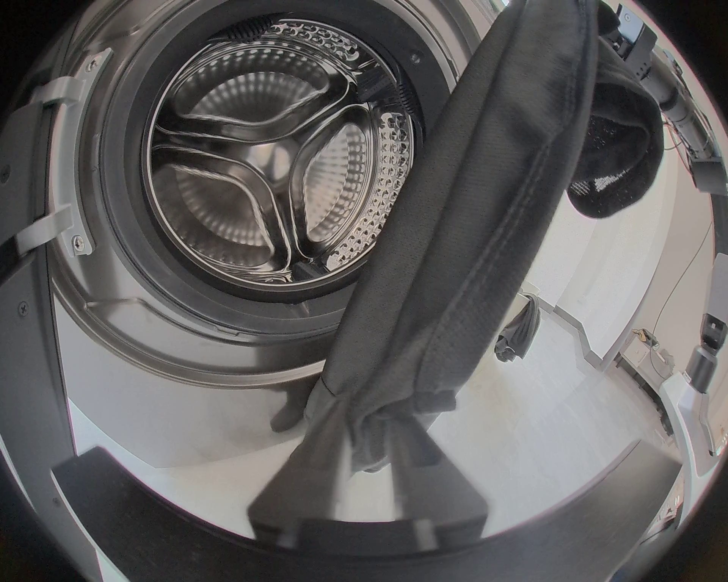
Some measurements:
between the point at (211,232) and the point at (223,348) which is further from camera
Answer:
the point at (211,232)
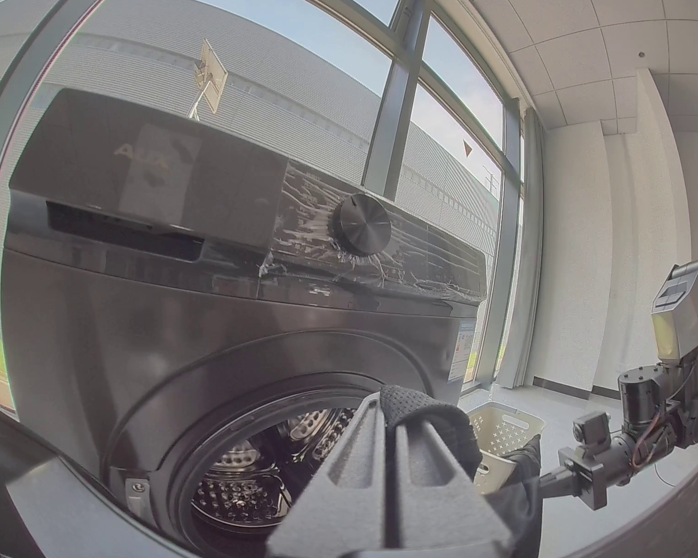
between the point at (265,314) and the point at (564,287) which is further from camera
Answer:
the point at (564,287)
